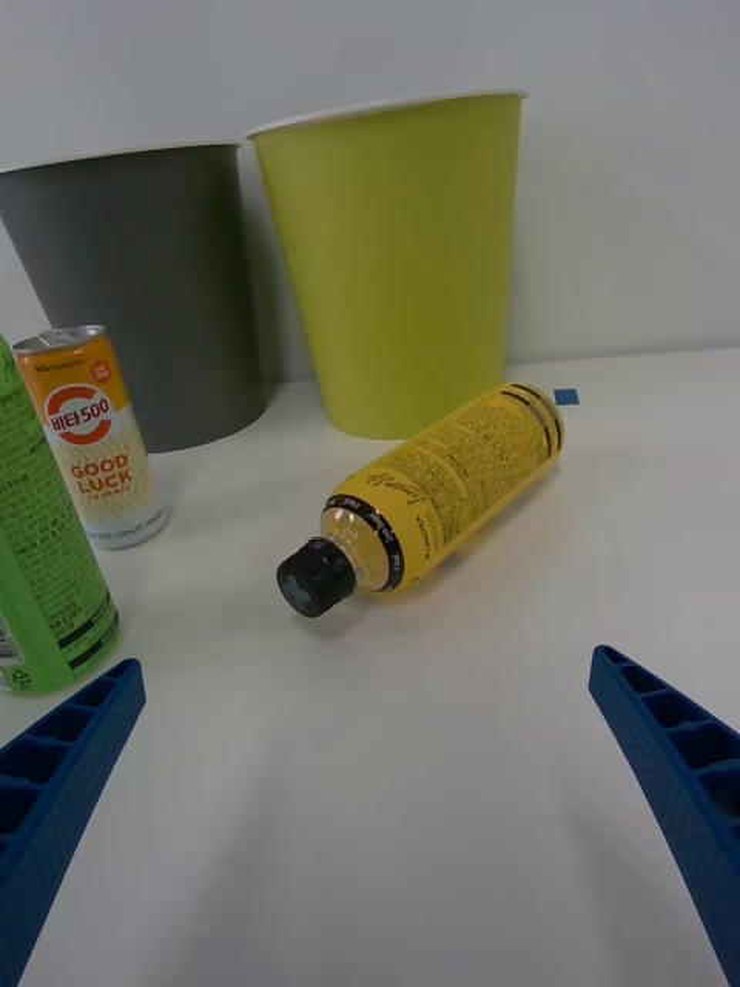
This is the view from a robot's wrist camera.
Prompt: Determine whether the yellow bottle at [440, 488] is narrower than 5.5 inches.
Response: yep

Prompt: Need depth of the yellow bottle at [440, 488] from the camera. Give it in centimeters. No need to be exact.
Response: I'd estimate 30 centimeters.

